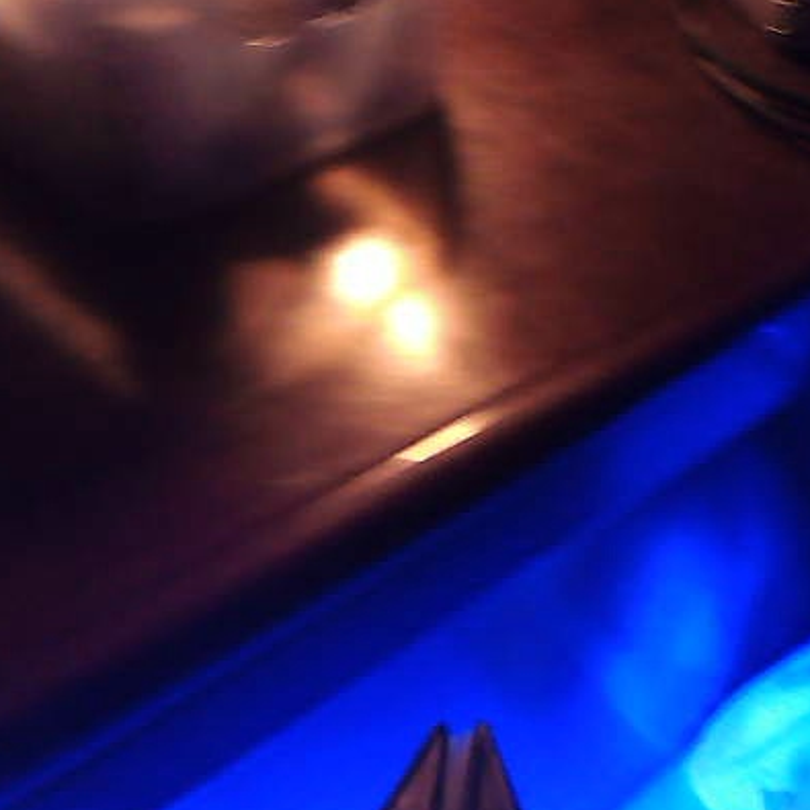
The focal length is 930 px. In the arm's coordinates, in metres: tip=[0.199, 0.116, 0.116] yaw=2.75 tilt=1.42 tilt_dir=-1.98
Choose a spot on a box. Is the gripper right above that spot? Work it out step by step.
Box: at (251, 13)
Where the gripper would land: below the picture
Error right in the picture ≈ -0.081 m
Error up in the picture ≈ 0.228 m
Picture right, in the arm's axes = (cos(yaw), sin(yaw)) = (cos(2.75), sin(2.75)) = (-0.924, 0.382)
Picture up, in the arm's axes = (-sin(yaw), cos(yaw)) = (-0.382, -0.924)
Move = error right * picture right + error up * picture up = -0.081 * (-0.924, 0.382) + 0.228 * (-0.382, -0.924) = (-0.012, -0.242) m
Target = tip + move = (0.199, 0.116) + (-0.012, -0.242) = (0.187, -0.126) m
Length of the move = sqrt((-0.012)^2 + (-0.242)^2) = 0.242 m
Lined up (within 0.02 m)? 0.242 >= 0.02, so no
